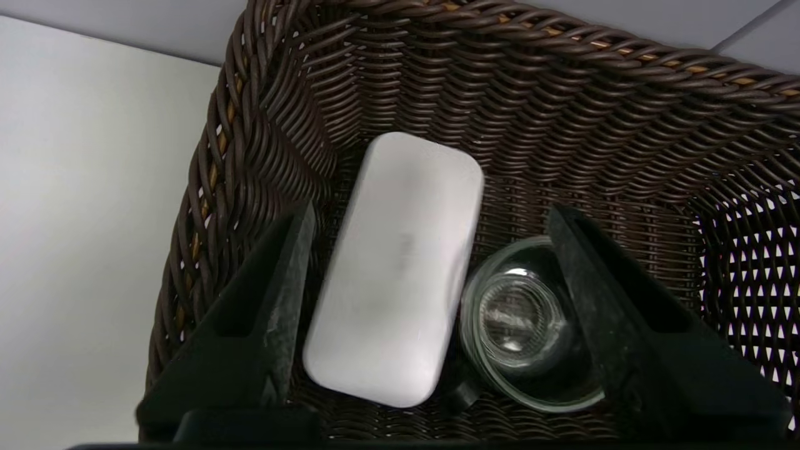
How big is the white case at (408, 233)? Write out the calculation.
Physical span ≈ 13.2 cm
Edge pixels: (360, 397), (436, 143)
Span in the image = √((436 − 360)² + (397 − 143)²) = 265 px
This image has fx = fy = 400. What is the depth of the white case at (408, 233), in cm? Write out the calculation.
Distance = focal length × physical span / span in the image = 400 × 13.2 / 265 = 19.9 cm
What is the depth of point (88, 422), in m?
0.206
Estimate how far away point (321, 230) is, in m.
0.227
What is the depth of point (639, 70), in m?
0.159
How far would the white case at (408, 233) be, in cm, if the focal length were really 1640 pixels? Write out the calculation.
Distance = focal length × physical span / span in the image = 1640 × 13.2 / 265 = 81.7 cm
